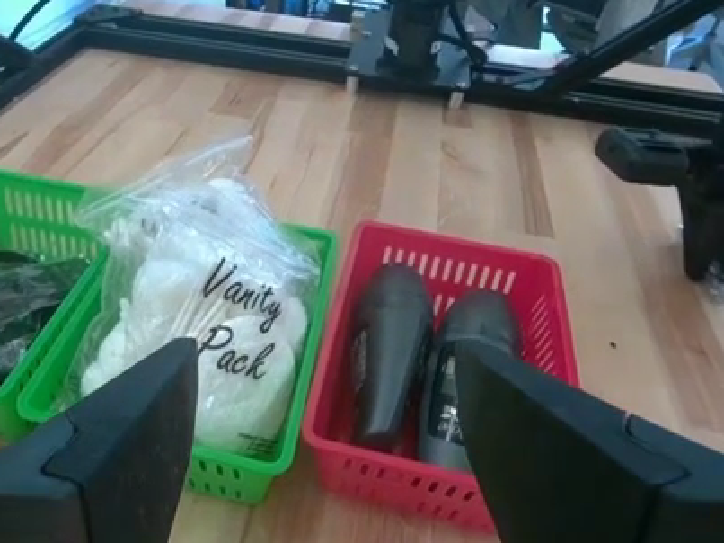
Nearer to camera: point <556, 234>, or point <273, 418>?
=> Going with point <273, 418>.
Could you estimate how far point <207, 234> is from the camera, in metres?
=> Estimated at 0.250 m.
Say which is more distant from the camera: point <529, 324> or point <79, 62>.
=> Point <79, 62>, by depth.
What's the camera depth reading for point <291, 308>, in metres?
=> I'd estimate 0.266 m.
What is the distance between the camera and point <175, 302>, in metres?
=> 0.228 m or so.
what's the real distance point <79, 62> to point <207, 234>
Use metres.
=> 0.463 m
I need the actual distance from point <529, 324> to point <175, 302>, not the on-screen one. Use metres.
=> They're about 0.196 m apart.
